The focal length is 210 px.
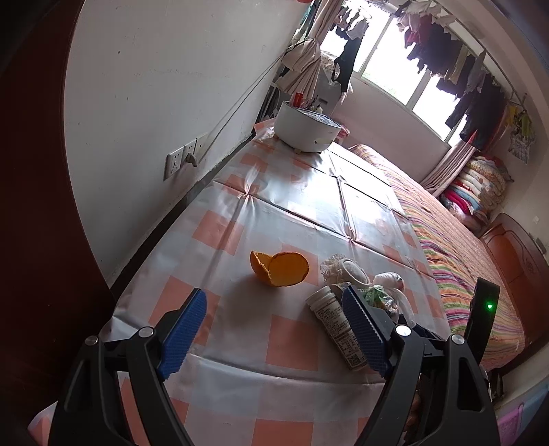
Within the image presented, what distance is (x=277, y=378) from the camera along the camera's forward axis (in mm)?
161

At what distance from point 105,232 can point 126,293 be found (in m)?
0.327

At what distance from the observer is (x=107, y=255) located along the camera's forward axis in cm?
39.6

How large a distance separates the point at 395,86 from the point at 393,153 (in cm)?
92.9

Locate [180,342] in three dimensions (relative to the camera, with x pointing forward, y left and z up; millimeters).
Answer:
(79, 42, -49)

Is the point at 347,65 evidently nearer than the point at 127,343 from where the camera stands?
No

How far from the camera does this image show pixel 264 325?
7.77 inches

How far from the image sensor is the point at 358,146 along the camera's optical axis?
1.391 meters

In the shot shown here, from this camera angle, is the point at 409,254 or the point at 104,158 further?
the point at 409,254

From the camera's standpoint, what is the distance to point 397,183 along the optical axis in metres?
0.943

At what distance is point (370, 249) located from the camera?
0.376m

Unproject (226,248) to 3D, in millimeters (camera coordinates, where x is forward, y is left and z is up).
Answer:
(245, 57, -18)

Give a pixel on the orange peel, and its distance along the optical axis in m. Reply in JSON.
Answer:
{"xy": [280, 268], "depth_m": 0.223}

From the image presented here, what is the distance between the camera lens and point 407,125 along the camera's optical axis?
6.762 feet

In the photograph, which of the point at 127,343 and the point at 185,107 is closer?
the point at 127,343

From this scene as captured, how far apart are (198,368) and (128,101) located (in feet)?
1.392

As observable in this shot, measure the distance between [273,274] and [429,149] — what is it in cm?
311.2

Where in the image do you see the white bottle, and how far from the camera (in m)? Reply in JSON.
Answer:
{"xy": [335, 324], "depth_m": 0.200}

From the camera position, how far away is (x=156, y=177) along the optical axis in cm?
51.4
